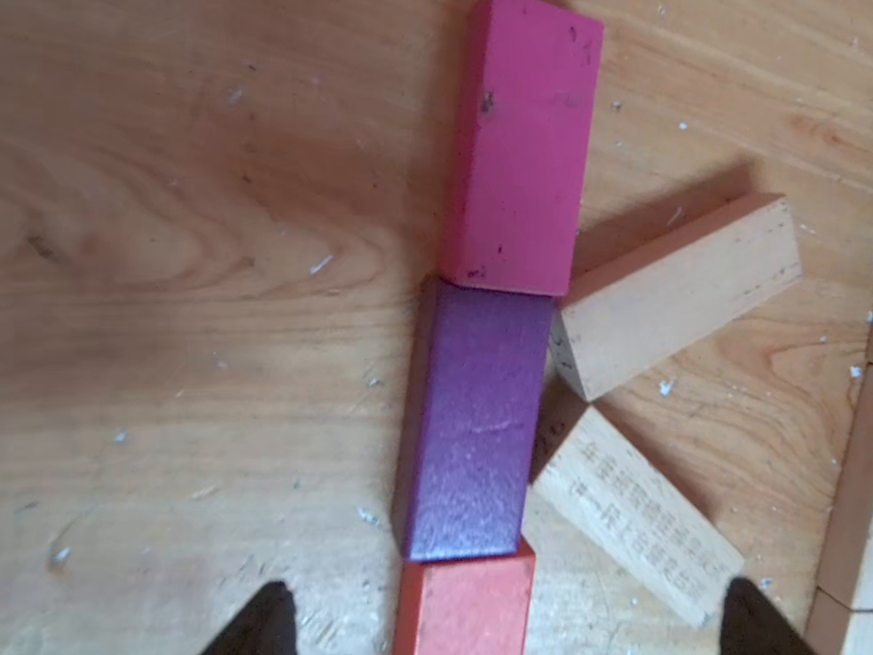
Input: Does the printed block at (633, 514) have to shift right to be in line with the gripper, which stays put?
Output: no
Input: In the image, does the plain block at (679, 296) appear to the left of the gripper?
Output: no
Input: Pretend the robot grabs the purple block at (475, 422) and brings it to the printed block at (633, 514). Does the gripper carry it left or right in the frame?
Output: right
